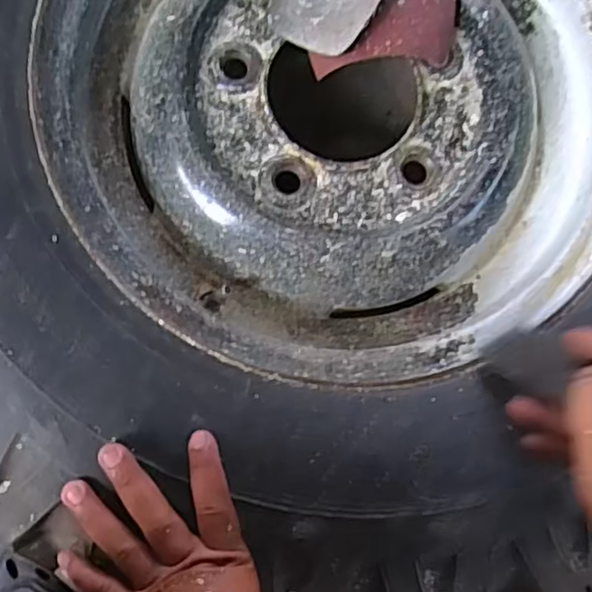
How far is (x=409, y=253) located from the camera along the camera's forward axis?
0.48 m

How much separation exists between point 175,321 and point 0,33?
0.23 m

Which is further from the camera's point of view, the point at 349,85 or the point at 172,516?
the point at 349,85

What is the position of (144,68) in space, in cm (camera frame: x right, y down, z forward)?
(-11.3, -16.8, 48.7)

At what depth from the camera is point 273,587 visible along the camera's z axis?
1.295ft

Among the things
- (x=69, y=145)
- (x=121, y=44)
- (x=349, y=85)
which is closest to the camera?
(x=69, y=145)

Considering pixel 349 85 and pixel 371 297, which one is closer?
pixel 371 297

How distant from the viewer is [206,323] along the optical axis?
1.456 ft

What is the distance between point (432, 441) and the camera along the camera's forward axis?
16.58 inches

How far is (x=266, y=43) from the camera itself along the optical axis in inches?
19.99

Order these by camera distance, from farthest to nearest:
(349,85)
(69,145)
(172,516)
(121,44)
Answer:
1. (349,85)
2. (121,44)
3. (69,145)
4. (172,516)

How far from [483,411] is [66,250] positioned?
29.1 centimetres

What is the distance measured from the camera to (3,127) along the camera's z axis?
1.396ft

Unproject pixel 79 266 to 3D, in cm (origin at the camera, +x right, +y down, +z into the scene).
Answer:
(-14.2, -1.9, 42.0)

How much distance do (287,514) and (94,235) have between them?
223 millimetres

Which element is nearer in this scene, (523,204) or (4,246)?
(4,246)

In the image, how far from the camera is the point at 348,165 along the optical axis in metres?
0.50

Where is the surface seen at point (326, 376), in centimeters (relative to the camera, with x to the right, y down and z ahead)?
(2.0, 5.5, 44.7)

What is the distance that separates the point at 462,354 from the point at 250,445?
16.4 cm

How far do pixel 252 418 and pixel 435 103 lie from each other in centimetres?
28.4

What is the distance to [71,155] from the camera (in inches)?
17.86

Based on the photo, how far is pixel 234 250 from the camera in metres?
0.47

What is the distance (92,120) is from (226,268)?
0.15 m
